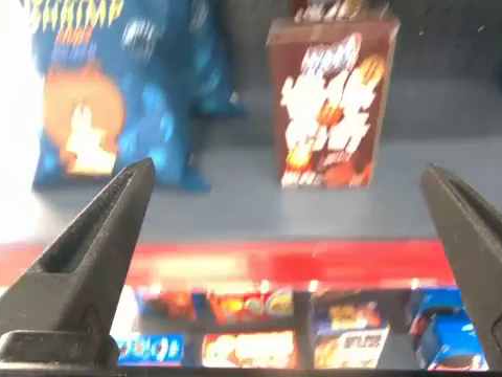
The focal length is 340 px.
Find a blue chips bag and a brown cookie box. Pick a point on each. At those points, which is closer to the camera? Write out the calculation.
Blue chips bag: pixel (115, 105), depth: about 31.1 cm
Brown cookie box: pixel (328, 56), depth: about 25.8 cm
Compare the depths: 25.8 < 31.1
Answer: brown cookie box
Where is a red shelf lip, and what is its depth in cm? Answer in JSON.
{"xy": [387, 263], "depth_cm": 30.1}
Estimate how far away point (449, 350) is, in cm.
51.6
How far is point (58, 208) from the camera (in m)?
0.36
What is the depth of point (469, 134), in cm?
39.4
